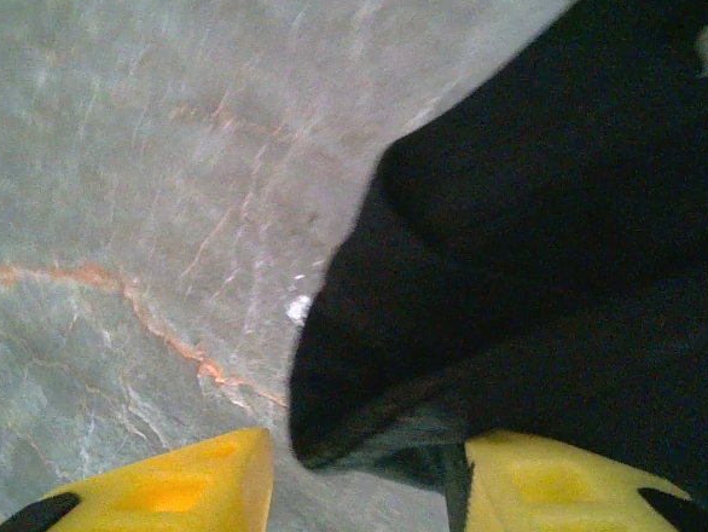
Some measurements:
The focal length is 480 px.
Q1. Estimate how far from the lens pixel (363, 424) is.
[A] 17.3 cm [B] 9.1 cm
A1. B

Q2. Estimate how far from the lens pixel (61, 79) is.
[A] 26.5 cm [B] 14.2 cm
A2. B

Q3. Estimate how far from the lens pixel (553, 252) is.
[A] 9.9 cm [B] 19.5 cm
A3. A

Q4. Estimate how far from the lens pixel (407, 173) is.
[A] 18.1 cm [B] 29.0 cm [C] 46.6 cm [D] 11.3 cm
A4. D

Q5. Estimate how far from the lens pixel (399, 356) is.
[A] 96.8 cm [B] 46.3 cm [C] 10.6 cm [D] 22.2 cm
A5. C

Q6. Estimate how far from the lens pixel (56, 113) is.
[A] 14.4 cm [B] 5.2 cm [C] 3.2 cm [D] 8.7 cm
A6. A

